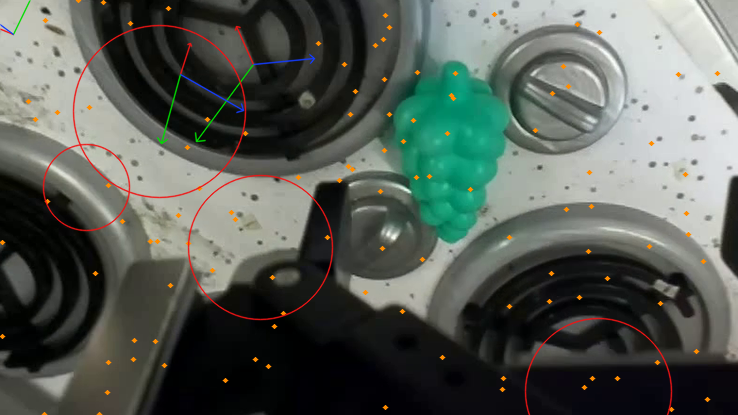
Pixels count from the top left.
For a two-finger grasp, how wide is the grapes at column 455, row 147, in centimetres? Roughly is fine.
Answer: 4 cm
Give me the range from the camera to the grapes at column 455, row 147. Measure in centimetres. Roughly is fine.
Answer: 25 cm
